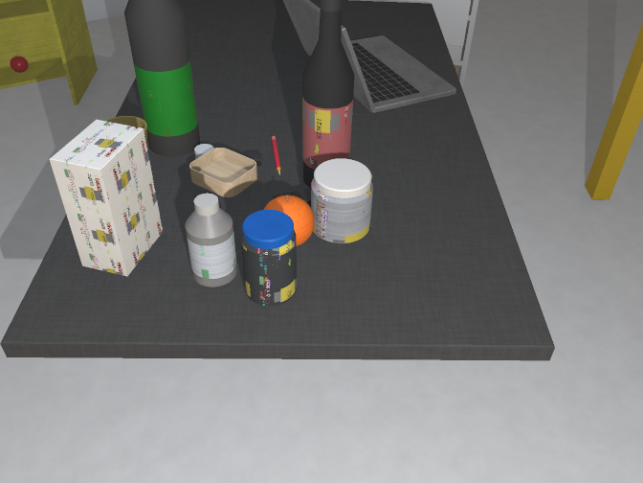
the bottle located at (327, 95) depth from viewpoint (millimetres):
905
the box located at (108, 195) to the bottle located at (327, 95) straight line (millimetres):
336
the box located at (108, 195) depth from viewpoint (millimetres):
773
